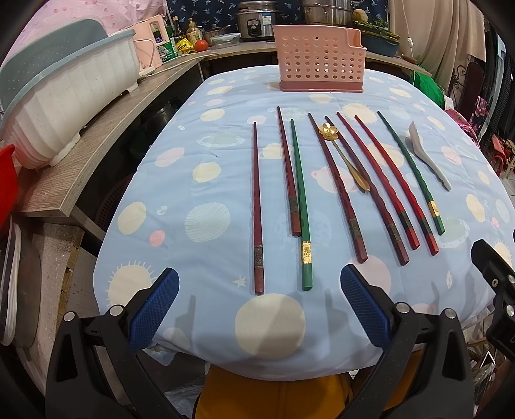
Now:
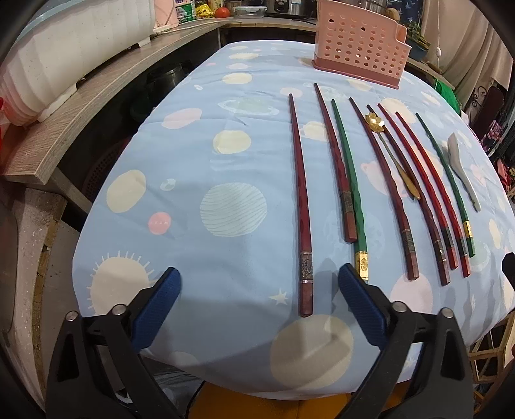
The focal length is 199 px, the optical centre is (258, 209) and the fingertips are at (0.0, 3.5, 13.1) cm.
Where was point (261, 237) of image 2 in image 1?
[226, 239]
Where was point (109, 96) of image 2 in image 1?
[111, 144]
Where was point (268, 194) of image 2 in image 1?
[232, 208]
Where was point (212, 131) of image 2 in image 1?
[191, 165]
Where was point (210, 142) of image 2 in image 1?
[191, 175]
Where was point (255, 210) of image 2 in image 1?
[222, 221]
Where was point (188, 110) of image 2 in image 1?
[174, 149]
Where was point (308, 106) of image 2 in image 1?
[270, 130]
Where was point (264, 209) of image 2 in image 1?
[228, 219]
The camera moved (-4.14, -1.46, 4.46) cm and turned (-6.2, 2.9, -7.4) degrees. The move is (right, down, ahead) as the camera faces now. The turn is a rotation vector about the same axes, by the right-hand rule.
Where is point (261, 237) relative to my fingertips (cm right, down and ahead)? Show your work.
Same point in image 1: (226, 239)
Lens distortion: small
Without the rotation = (226, 239) rotated by (6.2, -2.9, 7.4) degrees = (214, 212)
Parallax in x = 214 - 261 = -47 px
Pixels from centre = 214 - 258 = -44 px
Depth = (focal length · move right - pixels from centre · move ahead) / parallax = (199 · (-4.14) - (-44) · 4.46) / (-47) = (-823.86 - (-196.24)) / (-47) = -627.62 / (-47) = 13.4 cm
Right of the camera = (x - centre x) · depth / focal length = (261 - 258) · 13.4 / 199 = 0.2 cm
Down from the camera = (y - centre y) · depth / focal length = (237 - 209) · 13.4 / 199 = 1.9 cm
Offset = (right, down, depth) - fingertips = (0.2, 1.9, 13.4) - (0.0, 3.5, 13.1) = (0.2, -1.6, 0.3) cm
Would the fingertips close on that exact spot? maybe
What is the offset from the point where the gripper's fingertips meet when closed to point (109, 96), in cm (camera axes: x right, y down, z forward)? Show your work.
Same point in image 1: (111, 144)
Lens distortion: too large to triangulate
Depth ≈ 15.9 cm
Right of the camera ≈ -17.9 cm
Down from the camera ≈ -13.6 cm
Offset = (right, down, depth) - fingertips = (-17.9, -13.6, 15.9) - (0.0, 3.5, 13.1) = (-17.9, -17.1, 2.8) cm
Would the fingertips close on that exact spot? no
